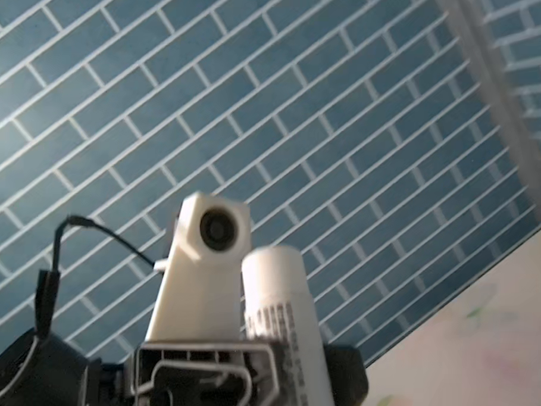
Query: Distance of the spot at pixel x=355, y=266 from the lens?
Result: Roughly 705 mm
Query: Quick one: depth of the spot at pixel x=359, y=238?
Result: Roughly 699 mm
Query: Distance between the spot at pixel x=504, y=385 and the spot at pixel x=464, y=277 please
Result: Roughly 275 mm
Query: How much farther from the viewer is the spot at pixel x=402, y=383 than the spot at pixel x=504, y=385?
Result: Roughly 109 mm
Query: Is the spot at pixel x=258, y=62 further back in the scene than the spot at pixel x=464, y=277? (yes/no)
Result: No
Query: How far back from the lens is the spot at pixel x=267, y=102?
Result: Roughly 647 mm
